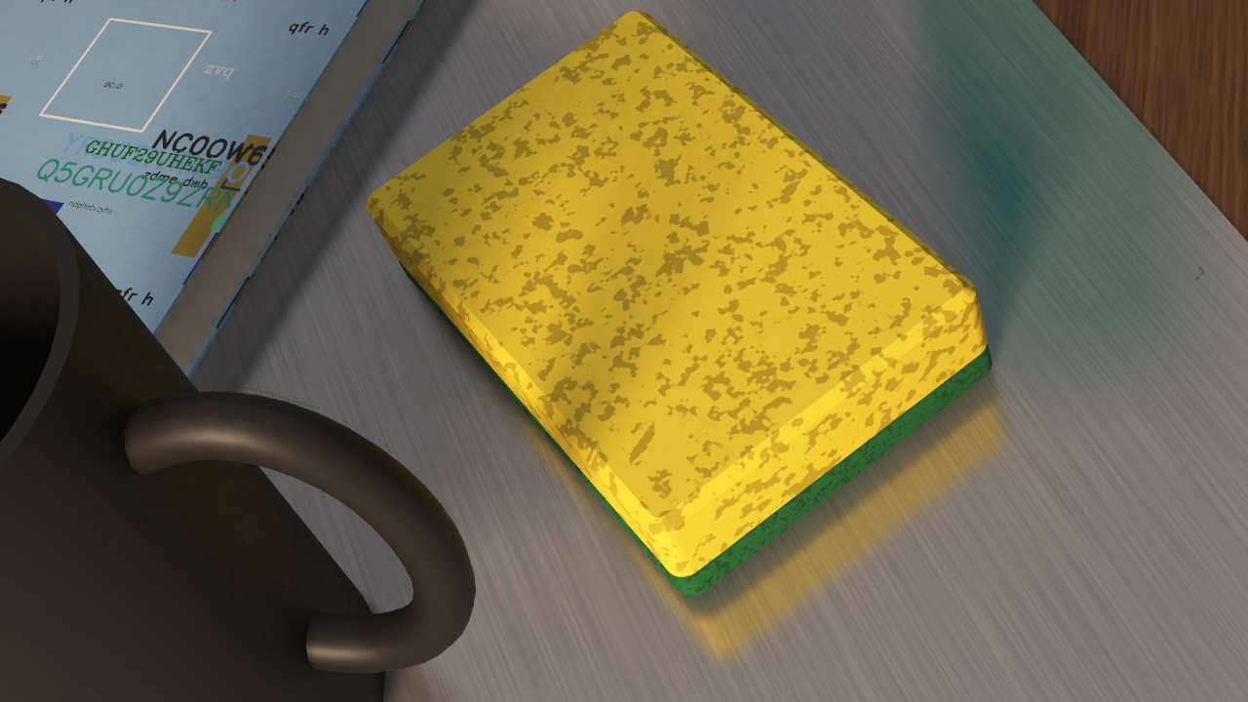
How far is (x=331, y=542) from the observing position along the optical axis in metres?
0.368

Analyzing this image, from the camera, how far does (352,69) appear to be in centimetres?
43.9

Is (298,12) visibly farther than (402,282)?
Yes

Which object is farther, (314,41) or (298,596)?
(314,41)

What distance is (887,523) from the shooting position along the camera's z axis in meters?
0.335

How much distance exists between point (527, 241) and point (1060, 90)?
11.4 cm

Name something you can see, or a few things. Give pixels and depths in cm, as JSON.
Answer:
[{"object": "sponge", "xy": [682, 295], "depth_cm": 34.7}]

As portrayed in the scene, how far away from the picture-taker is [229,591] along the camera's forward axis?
29.4 centimetres

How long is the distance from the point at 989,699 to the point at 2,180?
177 mm

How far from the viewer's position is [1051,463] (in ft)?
1.093

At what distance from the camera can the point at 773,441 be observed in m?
0.323

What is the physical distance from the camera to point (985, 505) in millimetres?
332

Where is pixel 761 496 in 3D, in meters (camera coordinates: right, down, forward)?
(0.024, 0.026, 0.329)

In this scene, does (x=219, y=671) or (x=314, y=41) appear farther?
(x=314, y=41)

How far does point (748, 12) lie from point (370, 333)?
113 millimetres

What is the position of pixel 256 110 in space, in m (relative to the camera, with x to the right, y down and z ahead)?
(-0.083, -0.055, 0.425)

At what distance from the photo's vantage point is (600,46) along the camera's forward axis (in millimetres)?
393

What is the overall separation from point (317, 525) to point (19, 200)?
0.114 m
